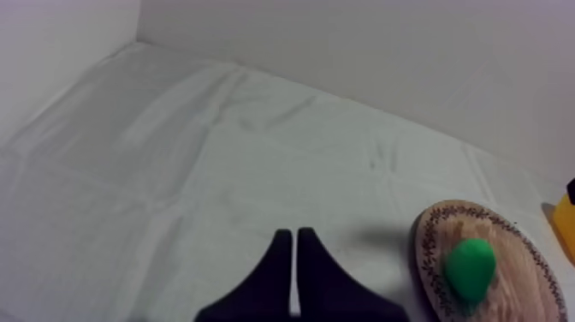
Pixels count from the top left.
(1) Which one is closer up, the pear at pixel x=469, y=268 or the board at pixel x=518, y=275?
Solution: the pear
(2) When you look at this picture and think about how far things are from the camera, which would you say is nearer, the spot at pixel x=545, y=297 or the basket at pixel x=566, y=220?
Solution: the spot at pixel x=545, y=297
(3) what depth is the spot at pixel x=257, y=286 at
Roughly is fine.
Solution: around 3 inches
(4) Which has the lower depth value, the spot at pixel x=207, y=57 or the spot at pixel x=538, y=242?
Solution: the spot at pixel x=538, y=242
